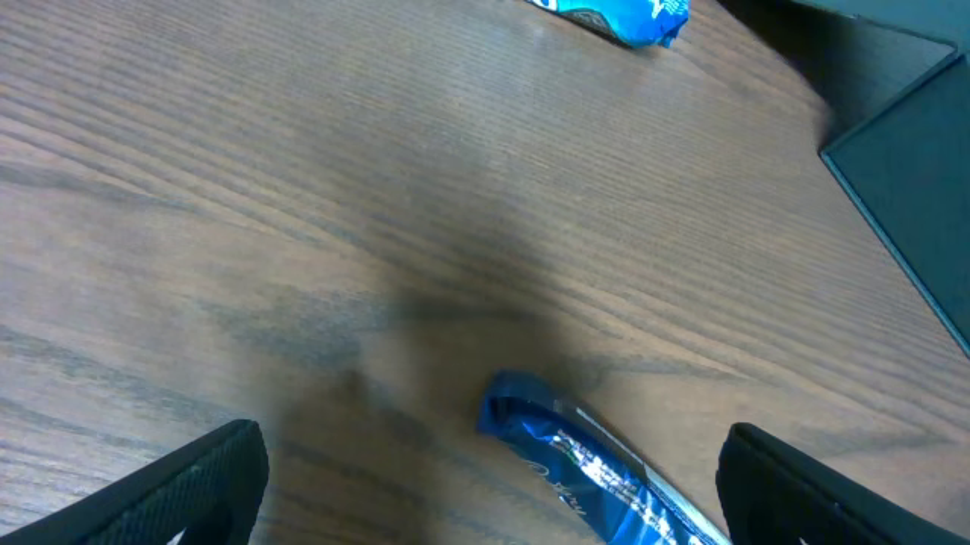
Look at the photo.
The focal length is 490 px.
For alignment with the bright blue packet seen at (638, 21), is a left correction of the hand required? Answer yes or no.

no

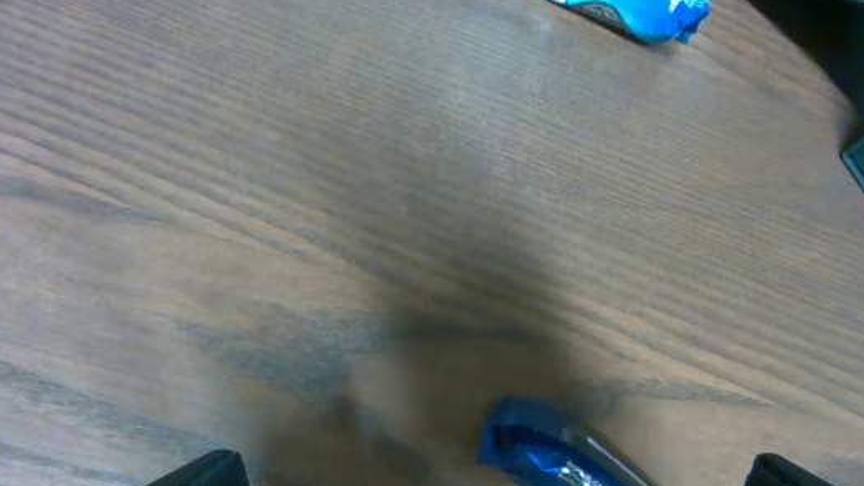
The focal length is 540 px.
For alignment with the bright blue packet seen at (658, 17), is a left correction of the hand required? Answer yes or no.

no

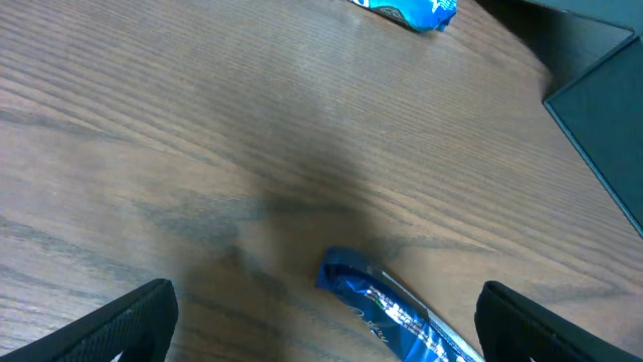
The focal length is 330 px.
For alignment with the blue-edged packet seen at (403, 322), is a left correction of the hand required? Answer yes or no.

no

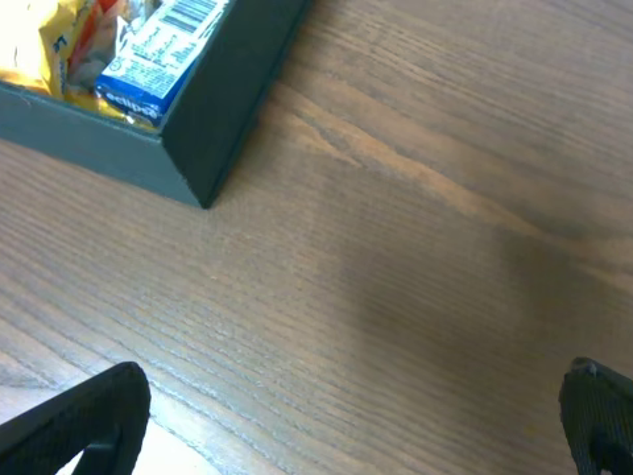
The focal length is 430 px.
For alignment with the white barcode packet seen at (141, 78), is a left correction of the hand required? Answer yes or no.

yes

